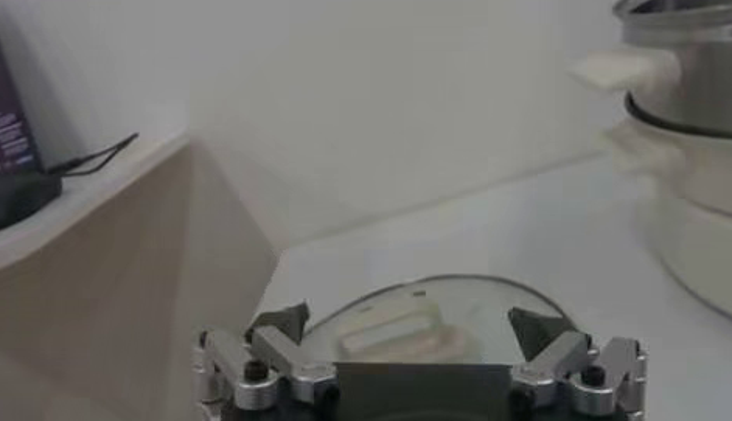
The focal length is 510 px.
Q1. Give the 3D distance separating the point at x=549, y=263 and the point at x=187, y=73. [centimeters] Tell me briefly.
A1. roughly 51 cm

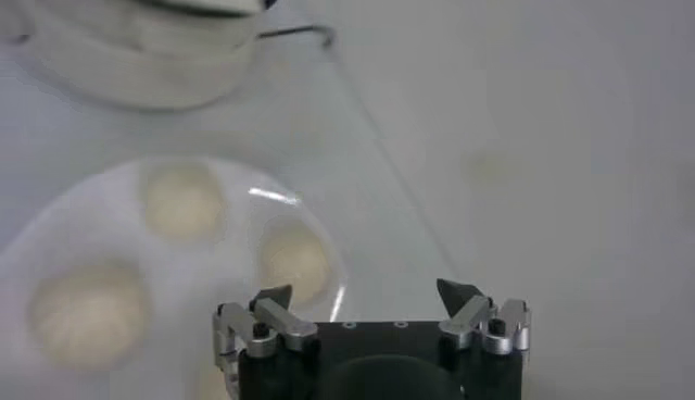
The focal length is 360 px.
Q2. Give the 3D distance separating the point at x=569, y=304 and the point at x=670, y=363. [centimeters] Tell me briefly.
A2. roughly 11 cm

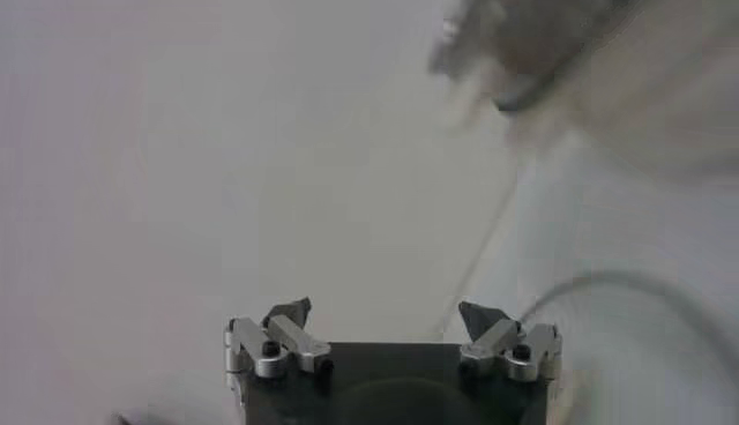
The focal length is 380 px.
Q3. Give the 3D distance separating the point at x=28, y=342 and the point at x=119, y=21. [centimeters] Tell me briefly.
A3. roughly 56 cm

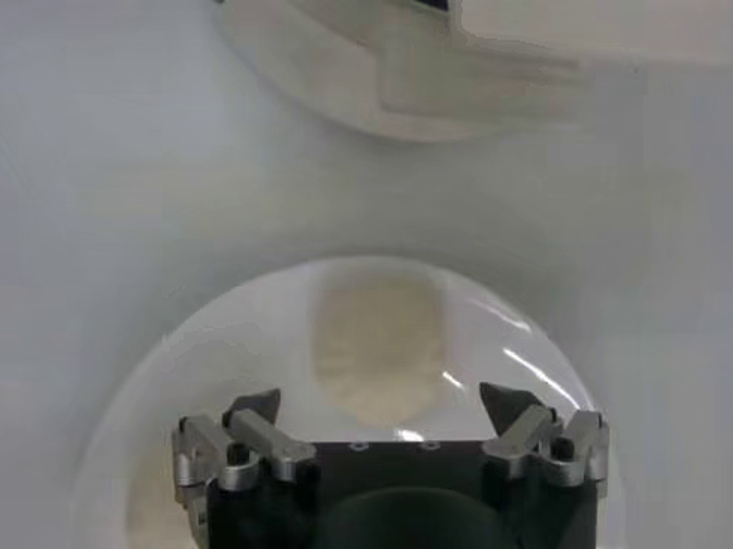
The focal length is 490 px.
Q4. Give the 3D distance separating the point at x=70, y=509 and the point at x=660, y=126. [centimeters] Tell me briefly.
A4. roughly 43 cm

